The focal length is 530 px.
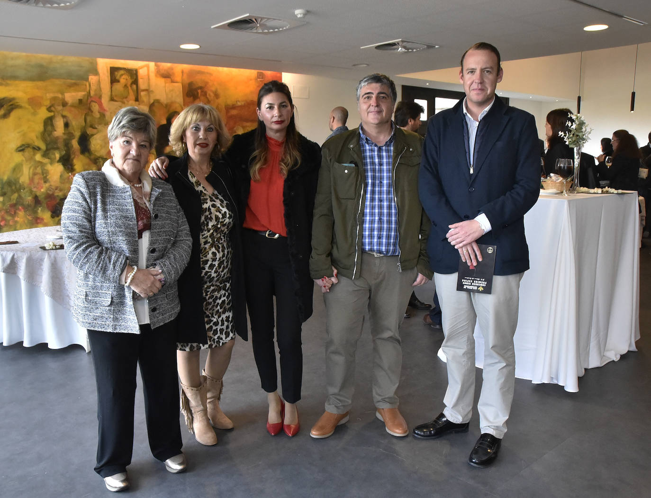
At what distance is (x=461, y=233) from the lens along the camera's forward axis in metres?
2.43

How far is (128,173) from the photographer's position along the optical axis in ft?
7.53

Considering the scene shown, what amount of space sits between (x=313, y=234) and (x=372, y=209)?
0.33 metres

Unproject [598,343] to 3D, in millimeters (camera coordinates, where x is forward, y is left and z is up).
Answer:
(3793, -1961, -682)

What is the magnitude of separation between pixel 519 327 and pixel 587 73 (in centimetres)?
1416

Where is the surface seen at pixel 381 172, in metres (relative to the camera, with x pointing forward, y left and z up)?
(2.65, -0.28, 0.38)

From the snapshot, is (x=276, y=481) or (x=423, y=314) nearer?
(x=276, y=481)

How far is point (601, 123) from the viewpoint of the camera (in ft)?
49.3

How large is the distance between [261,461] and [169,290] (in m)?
0.99

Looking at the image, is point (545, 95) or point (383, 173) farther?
point (545, 95)

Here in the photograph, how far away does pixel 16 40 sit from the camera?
5449mm

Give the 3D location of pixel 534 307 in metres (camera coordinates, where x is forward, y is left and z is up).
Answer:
(3.52, -1.39, -0.39)

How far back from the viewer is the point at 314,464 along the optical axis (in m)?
2.62

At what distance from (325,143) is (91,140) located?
5726 mm

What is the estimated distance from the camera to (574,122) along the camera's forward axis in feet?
13.2

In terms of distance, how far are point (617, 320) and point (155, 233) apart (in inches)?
137

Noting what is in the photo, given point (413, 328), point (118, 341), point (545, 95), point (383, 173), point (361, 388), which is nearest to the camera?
point (118, 341)

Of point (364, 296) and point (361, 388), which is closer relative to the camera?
point (364, 296)

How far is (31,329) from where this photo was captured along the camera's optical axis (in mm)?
4168

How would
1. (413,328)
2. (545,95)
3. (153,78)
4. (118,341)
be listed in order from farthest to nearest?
(545,95) > (153,78) > (413,328) > (118,341)

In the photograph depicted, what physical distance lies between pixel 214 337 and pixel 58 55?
216 inches

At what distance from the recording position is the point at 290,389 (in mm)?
2857

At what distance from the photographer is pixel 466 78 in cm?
247
